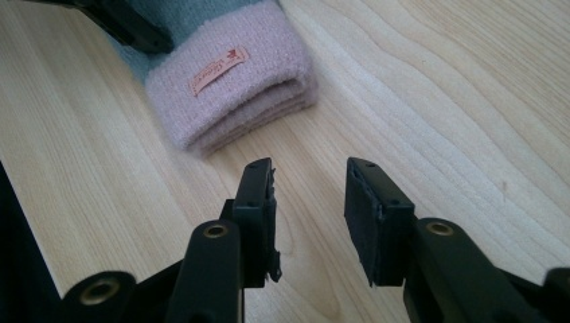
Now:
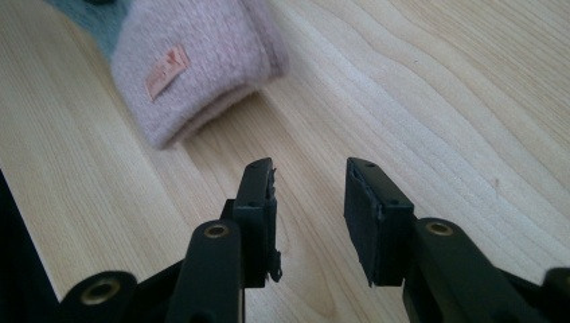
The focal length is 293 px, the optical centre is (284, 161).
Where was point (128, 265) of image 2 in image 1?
[131, 264]
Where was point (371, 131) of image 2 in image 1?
[377, 132]
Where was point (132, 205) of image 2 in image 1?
[135, 204]
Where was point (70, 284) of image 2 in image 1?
[73, 283]
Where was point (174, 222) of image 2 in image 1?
[177, 222]
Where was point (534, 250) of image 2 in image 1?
[541, 255]
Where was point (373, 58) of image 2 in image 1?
[379, 58]
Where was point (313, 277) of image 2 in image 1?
[318, 279]
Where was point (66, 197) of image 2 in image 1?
[69, 195]
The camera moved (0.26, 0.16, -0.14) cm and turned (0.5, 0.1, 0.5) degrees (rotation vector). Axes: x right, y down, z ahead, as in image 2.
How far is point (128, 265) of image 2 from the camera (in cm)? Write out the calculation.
In image 1: (131, 264)
Lens distortion: small
Without the rotation = (131, 264) rotated by (-0.5, -0.1, -0.5) degrees = (131, 268)
Shift in x = 131 - 128 = 3 px, too small to triangulate
Depth ≈ 15.9 cm
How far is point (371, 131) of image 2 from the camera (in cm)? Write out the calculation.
In image 1: (377, 132)
Lens distortion: small
Without the rotation = (377, 132) rotated by (-0.5, -0.1, -0.5) degrees = (376, 134)
Shift in x = 376 - 371 = 5 px, too small to triangulate
Depth ≈ 15.9 cm
